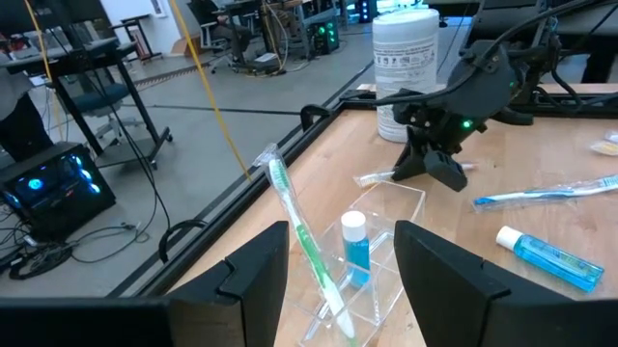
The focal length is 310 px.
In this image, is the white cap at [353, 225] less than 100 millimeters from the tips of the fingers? no
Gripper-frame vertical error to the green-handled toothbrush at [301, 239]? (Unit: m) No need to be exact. down 0.10 meters
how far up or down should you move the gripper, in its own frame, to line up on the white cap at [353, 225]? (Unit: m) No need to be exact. down 0.08 meters
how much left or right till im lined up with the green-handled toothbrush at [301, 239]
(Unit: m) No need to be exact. left 0.02 meters
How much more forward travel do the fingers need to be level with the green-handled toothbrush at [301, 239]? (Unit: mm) 151 millimeters
